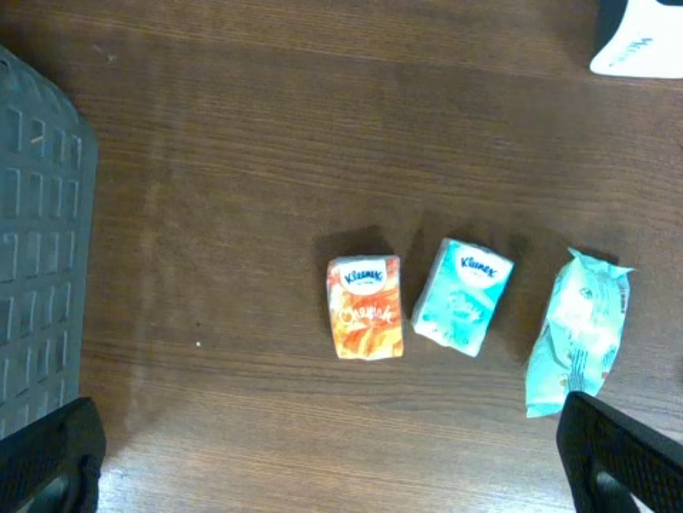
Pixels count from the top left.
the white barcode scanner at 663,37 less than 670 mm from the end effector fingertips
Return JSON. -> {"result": true}
